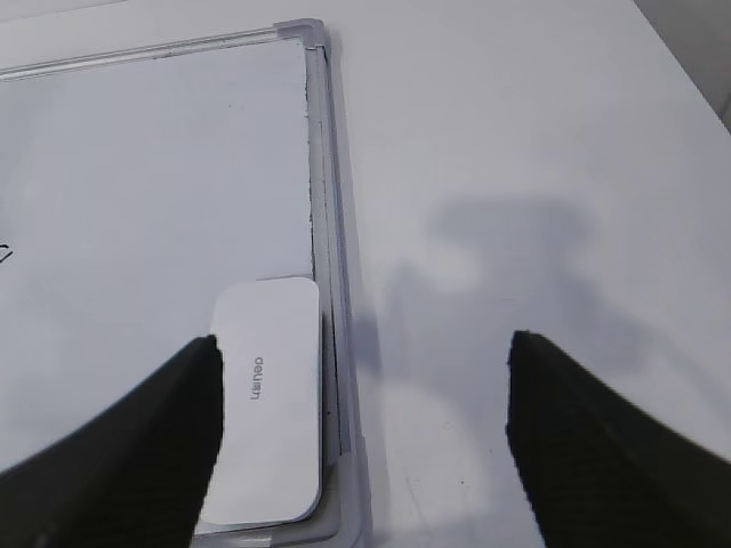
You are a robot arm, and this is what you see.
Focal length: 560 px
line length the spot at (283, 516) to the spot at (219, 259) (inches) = 7
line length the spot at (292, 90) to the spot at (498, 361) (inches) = 11
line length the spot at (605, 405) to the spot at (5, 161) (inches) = 20
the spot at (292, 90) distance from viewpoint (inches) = 19
